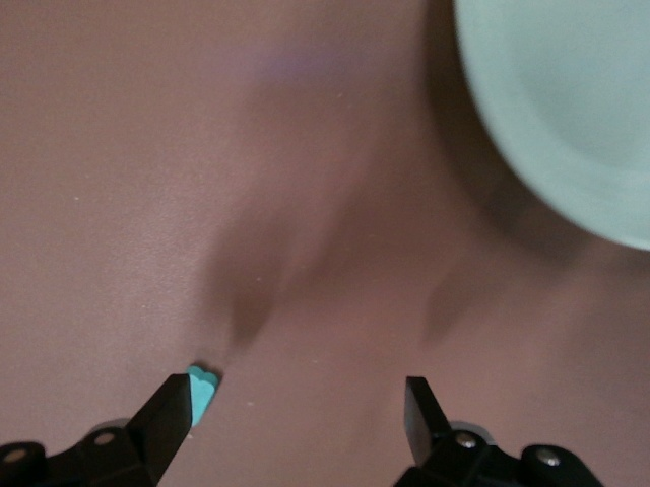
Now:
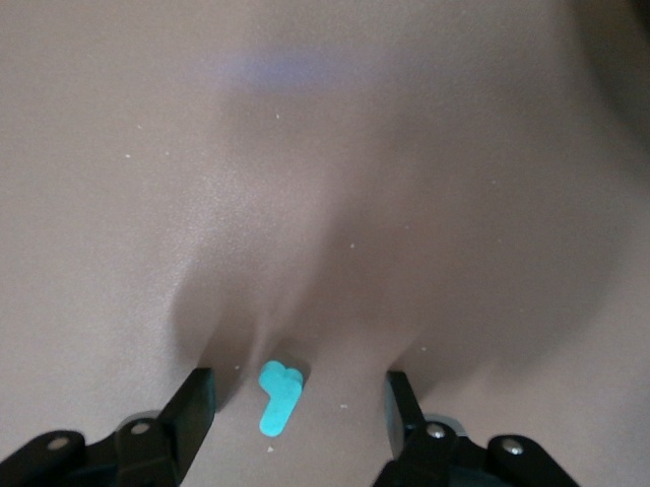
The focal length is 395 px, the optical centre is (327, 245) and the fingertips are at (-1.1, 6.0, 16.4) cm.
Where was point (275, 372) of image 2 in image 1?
[194, 376]
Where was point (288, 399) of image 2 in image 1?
[203, 398]
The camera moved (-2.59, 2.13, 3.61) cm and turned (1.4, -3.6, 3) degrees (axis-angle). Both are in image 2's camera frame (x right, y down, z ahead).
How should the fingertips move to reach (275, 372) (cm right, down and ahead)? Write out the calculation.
Match in image 1: (194, 376)
Lens distortion: small
Corrected for the turn = (194, 376) rotated by (-1.4, 3.6, -3) degrees = (227, 390)
Disparity in x = 227 - 275 = -48 px
Pixels from centre = 227 - 327 = -100 px
Depth = (focal length × move right - pixels from centre × move ahead) / disparity = (395 × (-2.59) - (-100) × 3.61) / (-48) = (-1023.05 - (-361)) / (-48) = -662.05 / (-48) = 13.8 cm
Right of the camera = (x - centre x) × depth / focal length = (275 - 327) × 13.8 / 395 = -1.8 cm
Down from the camera = (y - centre y) × depth / focal length = (372 - 245) × 13.8 / 395 = 4.4 cm
From the fingertips = (right, down, depth) - fingertips = (-1.8, 4.4, 13.8) - (-1.1, 6.0, 16.4) = (-0.7, -1.6, -2.6) cm
Is that point where the fingertips would close? no
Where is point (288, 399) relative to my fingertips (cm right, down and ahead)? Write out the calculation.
Match in image 1: (203, 398)
Lens distortion: small
Corrected for the turn = (203, 398) rotated by (-1.4, 3.6, -3) degrees = (237, 412)
Disparity in x = 237 - 288 = -51 px
Pixels from centre = 237 - 327 = -90 px
Depth = (focal length × move right - pixels from centre × move ahead) / disparity = (395 × (-2.59) - (-90) × 3.61) / (-51) = (-1023.05 - (-324.9)) / (-51) = -698.15 / (-51) = 13.7 cm
Right of the camera = (x - centre x) × depth / focal length = (288 - 327) × 13.7 / 395 = -1.4 cm
Down from the camera = (y - centre y) × depth / focal length = (399 - 245) × 13.7 / 395 = 5.3 cm
From the fingertips = (right, down, depth) - fingertips = (-1.4, 5.3, 13.7) - (-1.1, 6.0, 16.4) = (-0.3, -0.7, -2.7) cm
Is that point where the fingertips would close? maybe
